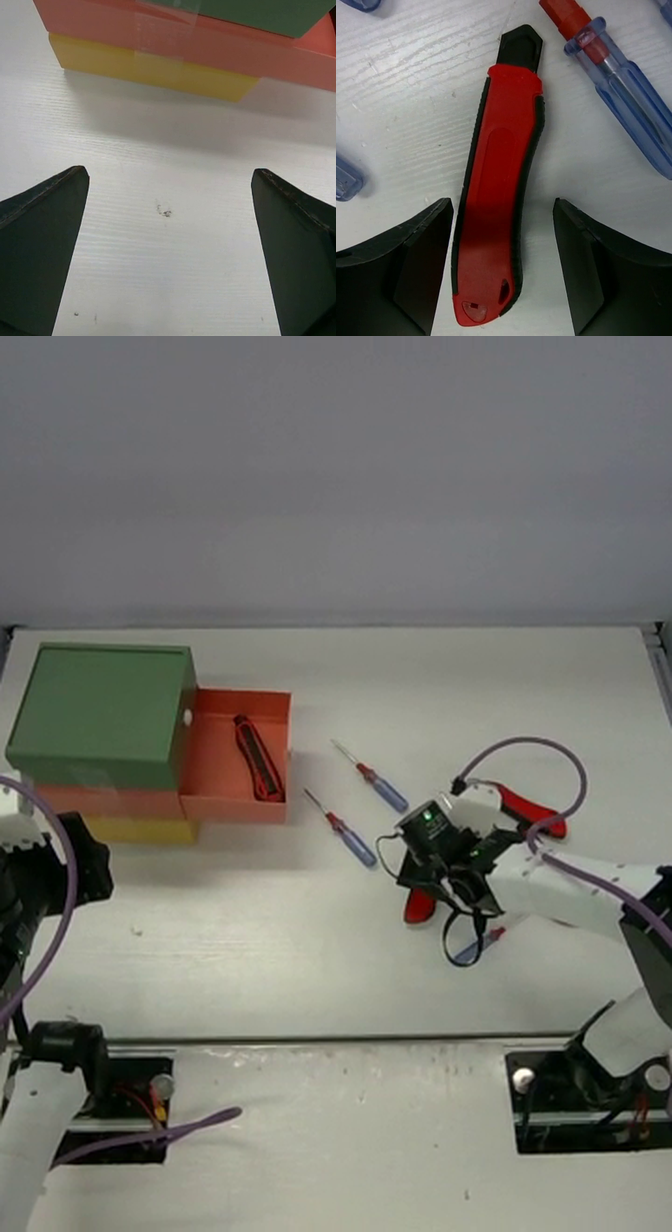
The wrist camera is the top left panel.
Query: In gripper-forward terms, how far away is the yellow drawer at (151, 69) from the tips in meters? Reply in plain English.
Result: In the pointing direction, the distance still to close between the jaws and the yellow drawer at (151, 69) is 0.180 metres.
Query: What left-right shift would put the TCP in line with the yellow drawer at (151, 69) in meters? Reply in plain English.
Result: The sideways correction needed to align the end effector with the yellow drawer at (151, 69) is 0.026 metres to the left.
